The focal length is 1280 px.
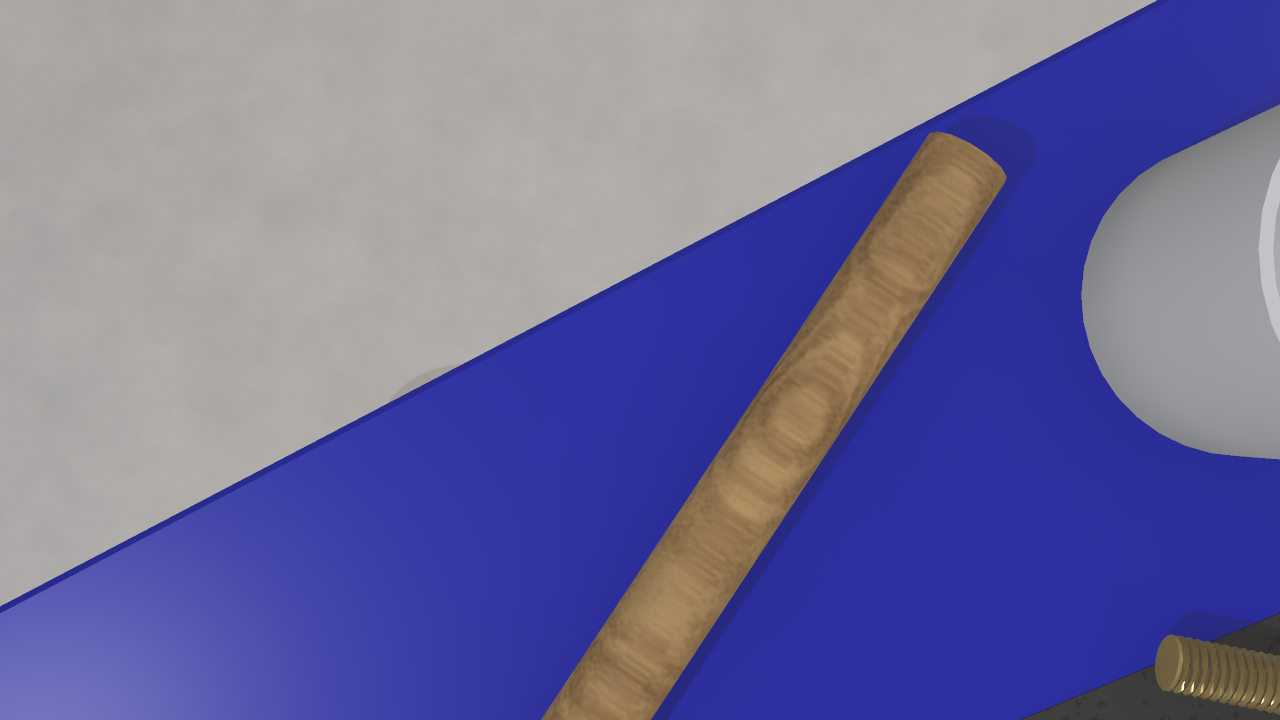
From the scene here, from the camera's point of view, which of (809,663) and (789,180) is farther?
(789,180)

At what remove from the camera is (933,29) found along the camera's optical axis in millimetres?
1012

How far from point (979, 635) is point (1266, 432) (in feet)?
0.335

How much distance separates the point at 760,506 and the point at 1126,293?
111mm

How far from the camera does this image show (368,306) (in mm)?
1003

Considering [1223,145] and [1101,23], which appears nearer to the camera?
[1223,145]

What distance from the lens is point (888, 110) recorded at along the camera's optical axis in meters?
1.010

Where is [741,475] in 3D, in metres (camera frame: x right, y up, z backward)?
(0.027, -0.031, -0.342)

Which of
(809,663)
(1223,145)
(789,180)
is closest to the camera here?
(1223,145)

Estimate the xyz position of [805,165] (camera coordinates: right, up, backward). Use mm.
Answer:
(130, 153, -1008)

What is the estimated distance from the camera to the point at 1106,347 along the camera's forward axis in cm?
35.6

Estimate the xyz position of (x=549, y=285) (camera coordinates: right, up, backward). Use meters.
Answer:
(-0.071, 0.058, -1.004)

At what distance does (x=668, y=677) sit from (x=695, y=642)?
1.2cm

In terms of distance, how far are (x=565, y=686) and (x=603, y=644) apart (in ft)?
0.055

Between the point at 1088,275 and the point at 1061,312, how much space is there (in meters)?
0.013

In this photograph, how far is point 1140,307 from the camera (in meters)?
0.327

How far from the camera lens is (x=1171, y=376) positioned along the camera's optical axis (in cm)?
32.3

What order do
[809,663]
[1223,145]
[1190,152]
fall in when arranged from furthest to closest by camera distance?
[809,663]
[1190,152]
[1223,145]

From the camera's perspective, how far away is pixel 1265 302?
26.4 centimetres

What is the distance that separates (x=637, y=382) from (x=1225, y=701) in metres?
0.183

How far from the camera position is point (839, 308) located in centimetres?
34.5

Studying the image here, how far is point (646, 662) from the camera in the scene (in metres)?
0.339
